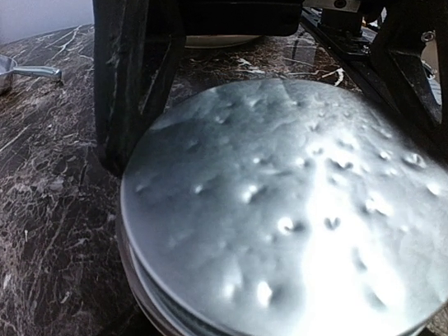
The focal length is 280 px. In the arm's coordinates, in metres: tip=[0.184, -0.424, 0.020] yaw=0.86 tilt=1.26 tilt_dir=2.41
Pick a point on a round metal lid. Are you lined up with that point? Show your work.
Round metal lid: pixel (294, 216)
Spot straight below the gripper: (262, 311)
Offset right in the picture ~ 0.001 m
Offset up in the picture ~ -0.003 m
Picture right, in the arm's axes = (cos(yaw), sin(yaw)) = (cos(0.86), sin(0.86)) = (0.652, 0.758)
Picture up, in the arm's axes = (-sin(yaw), cos(yaw)) = (-0.758, 0.652)
Move = offset right * picture right + offset up * picture up = 0.001 * (0.652, 0.758) + (-0.003) * (-0.758, 0.652) = (0.003, -0.001) m
Goal = tip + move = (0.184, -0.424) + (0.003, -0.001) = (0.187, -0.425) m
Length of the move = sqrt(0.003**2 + (-0.001)**2) = 0.003 m
Lined up (within 0.02 m)? 0.003 < 0.02, so yes
